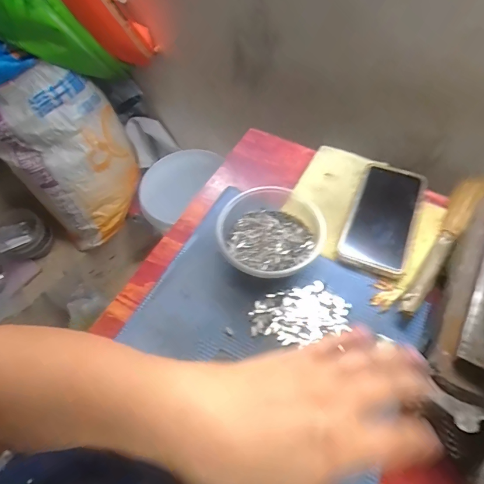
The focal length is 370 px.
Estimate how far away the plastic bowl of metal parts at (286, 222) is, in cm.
41.5
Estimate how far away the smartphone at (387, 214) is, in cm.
44.2
